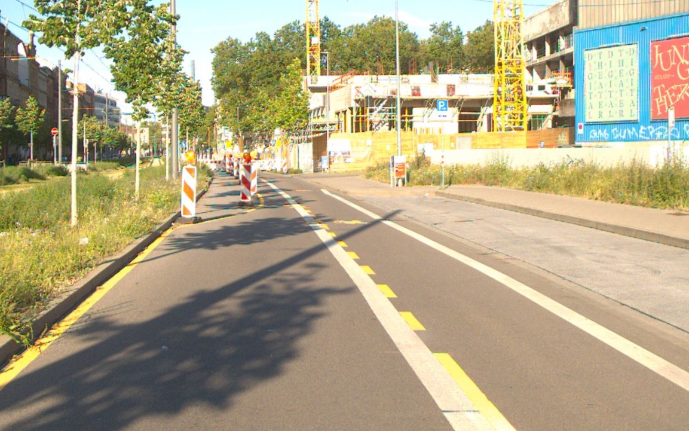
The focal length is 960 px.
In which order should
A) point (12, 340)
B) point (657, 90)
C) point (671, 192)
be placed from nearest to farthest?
1. point (12, 340)
2. point (671, 192)
3. point (657, 90)

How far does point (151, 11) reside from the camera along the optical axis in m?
27.3

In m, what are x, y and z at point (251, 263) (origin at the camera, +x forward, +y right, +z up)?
(13.59, -1.31, -0.64)

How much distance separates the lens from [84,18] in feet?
57.7

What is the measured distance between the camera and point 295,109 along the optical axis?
77.8m

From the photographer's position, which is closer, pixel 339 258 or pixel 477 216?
pixel 339 258

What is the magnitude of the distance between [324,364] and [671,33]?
51644 mm

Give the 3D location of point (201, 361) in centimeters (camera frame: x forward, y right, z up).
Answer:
(719, -106, -103)

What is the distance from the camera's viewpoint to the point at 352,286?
11310mm

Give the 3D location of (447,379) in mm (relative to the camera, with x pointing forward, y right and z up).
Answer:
(6821, 718, -1084)

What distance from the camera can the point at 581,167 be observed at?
1202 inches

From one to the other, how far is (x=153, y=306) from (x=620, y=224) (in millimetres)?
11248

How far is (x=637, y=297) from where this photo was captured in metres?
10.8

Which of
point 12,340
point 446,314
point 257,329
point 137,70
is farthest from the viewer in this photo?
point 137,70

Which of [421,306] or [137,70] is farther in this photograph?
[137,70]

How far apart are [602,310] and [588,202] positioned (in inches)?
599

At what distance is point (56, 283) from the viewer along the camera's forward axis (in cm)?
1011

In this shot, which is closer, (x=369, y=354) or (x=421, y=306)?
(x=369, y=354)

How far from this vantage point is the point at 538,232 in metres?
18.7

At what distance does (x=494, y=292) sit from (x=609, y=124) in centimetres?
4992

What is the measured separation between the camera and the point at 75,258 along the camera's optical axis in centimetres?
1221

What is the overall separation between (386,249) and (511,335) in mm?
7411

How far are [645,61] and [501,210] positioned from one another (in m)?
34.1
